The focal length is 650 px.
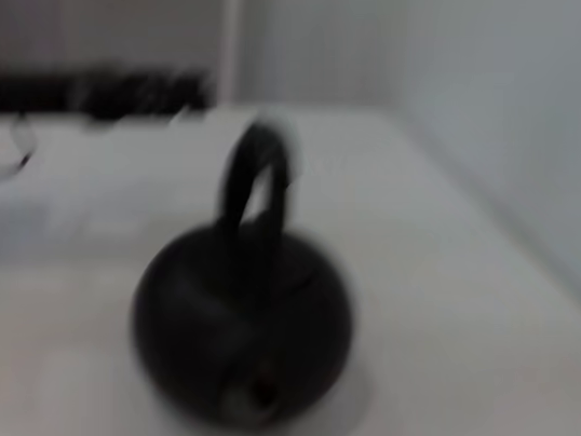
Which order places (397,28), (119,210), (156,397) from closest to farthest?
(156,397) → (119,210) → (397,28)

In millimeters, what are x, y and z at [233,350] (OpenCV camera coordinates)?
(-28, 65, 321)

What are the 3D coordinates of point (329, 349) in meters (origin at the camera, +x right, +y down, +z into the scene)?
(0.021, 0.069, 0.341)

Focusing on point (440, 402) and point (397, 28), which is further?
point (397, 28)

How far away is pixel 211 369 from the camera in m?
0.327

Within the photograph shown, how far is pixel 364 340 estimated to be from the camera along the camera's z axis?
0.437m

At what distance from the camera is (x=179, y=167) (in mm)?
605

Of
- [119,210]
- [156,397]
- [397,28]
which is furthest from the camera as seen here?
[397,28]

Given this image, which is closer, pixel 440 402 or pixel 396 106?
pixel 440 402

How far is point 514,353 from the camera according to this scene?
0.443 meters

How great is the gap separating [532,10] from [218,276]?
38.2cm

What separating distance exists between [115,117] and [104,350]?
0.144 metres

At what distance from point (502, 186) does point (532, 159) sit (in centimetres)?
4.8

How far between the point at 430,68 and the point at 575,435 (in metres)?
0.439

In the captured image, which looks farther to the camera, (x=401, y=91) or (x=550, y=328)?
(x=401, y=91)

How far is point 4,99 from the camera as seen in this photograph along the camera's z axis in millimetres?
387

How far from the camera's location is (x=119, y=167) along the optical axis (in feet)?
1.944

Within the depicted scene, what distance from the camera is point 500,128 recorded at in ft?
1.977

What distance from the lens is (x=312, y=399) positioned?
1.148ft

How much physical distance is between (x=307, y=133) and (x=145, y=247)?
27.1 cm

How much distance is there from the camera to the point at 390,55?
80.3 cm

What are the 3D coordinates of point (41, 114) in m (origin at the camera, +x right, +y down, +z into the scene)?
(-0.151, -0.062, 0.401)

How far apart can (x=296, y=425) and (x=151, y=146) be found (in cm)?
35.1
